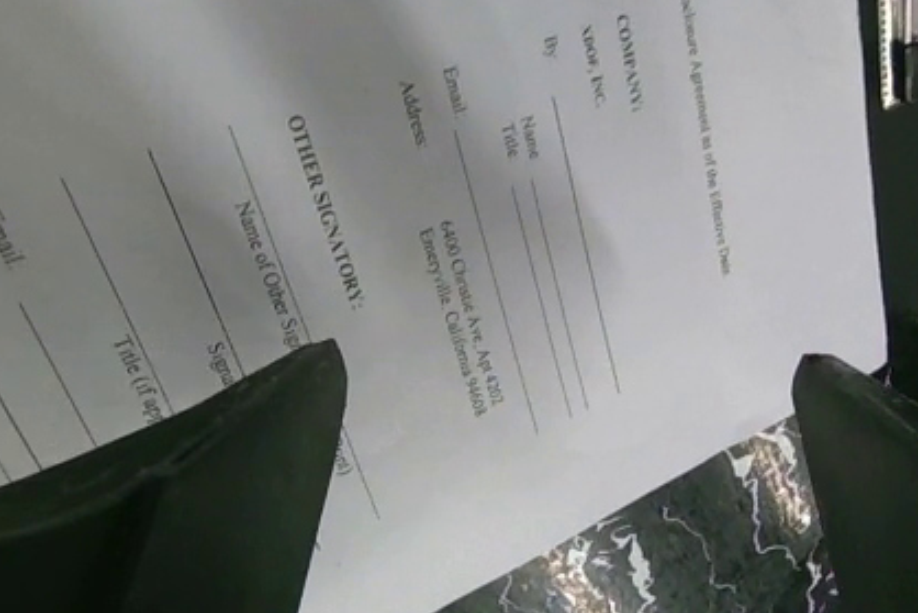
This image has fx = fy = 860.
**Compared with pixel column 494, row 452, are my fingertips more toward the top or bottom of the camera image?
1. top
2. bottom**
1.

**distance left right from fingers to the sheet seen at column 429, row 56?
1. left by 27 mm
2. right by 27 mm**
1.

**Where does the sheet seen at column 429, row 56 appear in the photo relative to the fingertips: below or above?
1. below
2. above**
2.

